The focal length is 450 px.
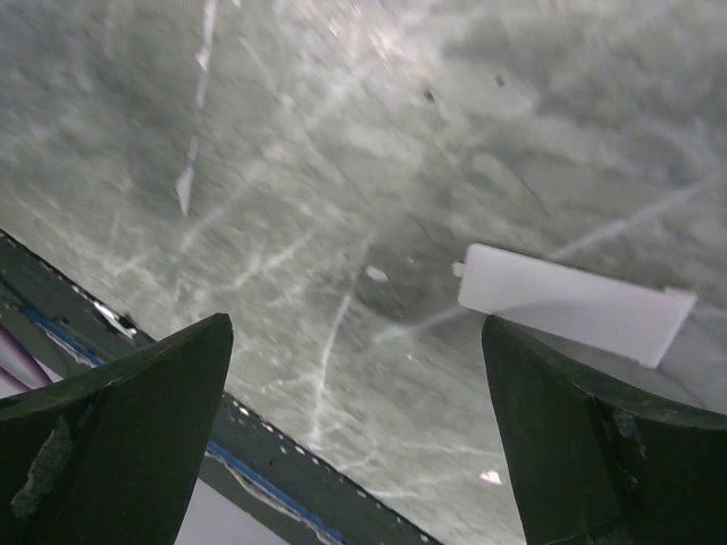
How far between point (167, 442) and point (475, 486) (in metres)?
0.15

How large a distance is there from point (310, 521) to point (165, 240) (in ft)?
0.65

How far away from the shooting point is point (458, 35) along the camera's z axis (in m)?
0.11

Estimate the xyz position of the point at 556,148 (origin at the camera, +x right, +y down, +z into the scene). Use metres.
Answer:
(0.048, -0.032, 0.116)

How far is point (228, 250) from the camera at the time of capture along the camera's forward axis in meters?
0.19

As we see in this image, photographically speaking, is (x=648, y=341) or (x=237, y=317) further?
(x=237, y=317)

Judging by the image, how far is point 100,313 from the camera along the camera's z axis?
0.27 meters

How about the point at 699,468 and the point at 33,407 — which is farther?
the point at 33,407

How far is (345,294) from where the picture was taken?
17.4cm

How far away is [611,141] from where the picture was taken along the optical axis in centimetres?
10.9

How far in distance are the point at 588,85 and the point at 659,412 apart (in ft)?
0.25

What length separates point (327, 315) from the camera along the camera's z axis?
0.605 feet

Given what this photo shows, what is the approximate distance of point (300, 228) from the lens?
0.546 feet

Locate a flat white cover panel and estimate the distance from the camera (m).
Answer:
[574, 303], 0.136 m

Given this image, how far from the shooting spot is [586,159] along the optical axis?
0.374 feet

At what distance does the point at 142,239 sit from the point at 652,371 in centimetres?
21.5

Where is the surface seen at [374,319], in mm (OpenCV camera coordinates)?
(1, 19, 175)

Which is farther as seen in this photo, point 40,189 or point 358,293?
point 40,189
